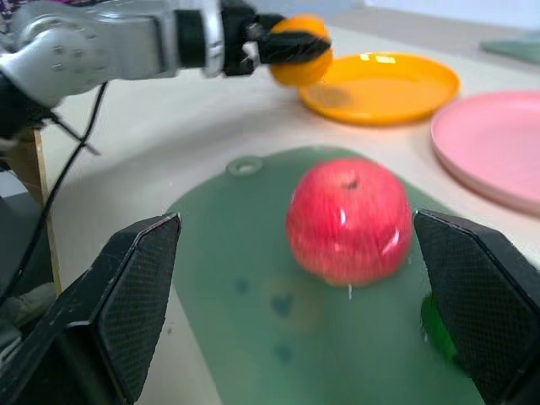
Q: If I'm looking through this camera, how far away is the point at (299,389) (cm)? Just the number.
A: 17.2
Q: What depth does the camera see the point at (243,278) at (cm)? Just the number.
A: 23.1
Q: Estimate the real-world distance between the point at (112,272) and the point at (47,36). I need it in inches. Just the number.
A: 9.2
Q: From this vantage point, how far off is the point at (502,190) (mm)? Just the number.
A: 250
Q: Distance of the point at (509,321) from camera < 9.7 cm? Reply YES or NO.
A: YES
